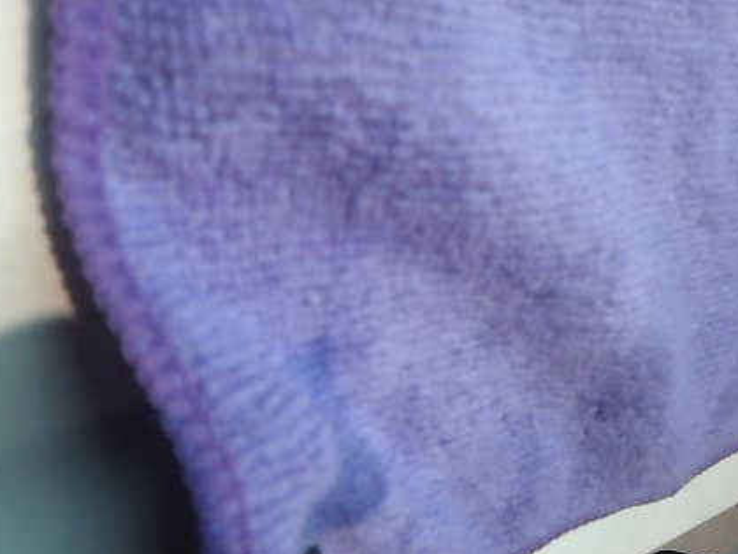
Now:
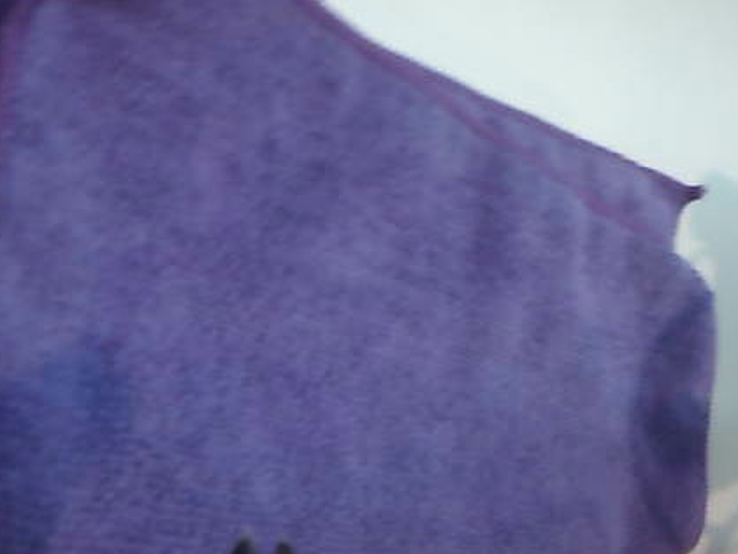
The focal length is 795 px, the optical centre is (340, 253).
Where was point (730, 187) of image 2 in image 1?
out of view
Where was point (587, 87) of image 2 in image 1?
out of view
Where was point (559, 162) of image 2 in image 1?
out of view
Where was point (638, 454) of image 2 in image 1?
out of view
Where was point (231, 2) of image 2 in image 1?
out of view
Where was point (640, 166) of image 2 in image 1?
out of view
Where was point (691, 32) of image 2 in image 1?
out of view
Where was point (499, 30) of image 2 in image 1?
out of view
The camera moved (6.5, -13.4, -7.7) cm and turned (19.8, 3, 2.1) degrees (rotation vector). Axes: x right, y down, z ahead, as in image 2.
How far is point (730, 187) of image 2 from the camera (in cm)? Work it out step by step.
In image 1: out of view, so can't triangulate
Depth: about 38.0 cm
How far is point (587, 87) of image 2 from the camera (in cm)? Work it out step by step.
In image 1: out of view, so can't triangulate
Depth: about 29.6 cm
